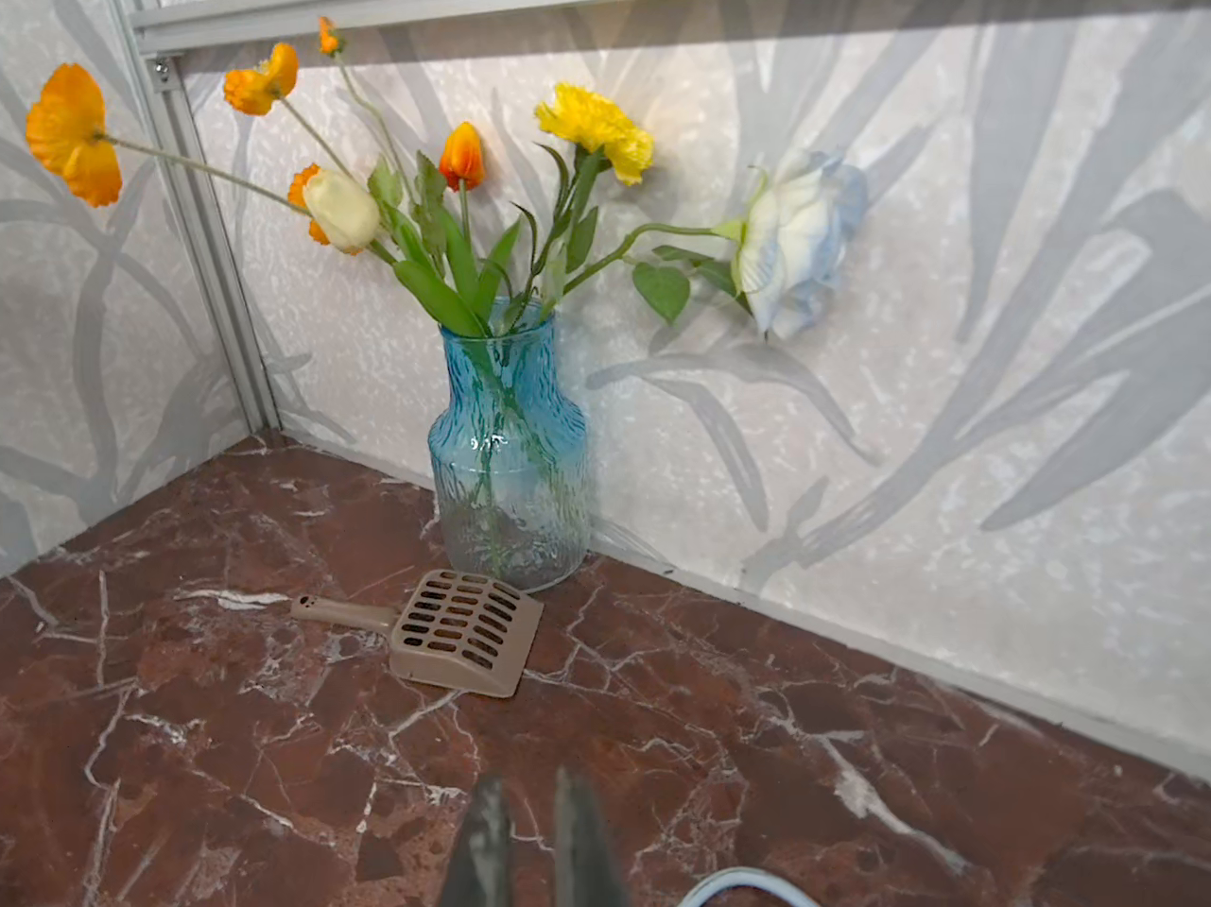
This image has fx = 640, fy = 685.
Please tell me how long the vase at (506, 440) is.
Approximately 18.7 centimeters.
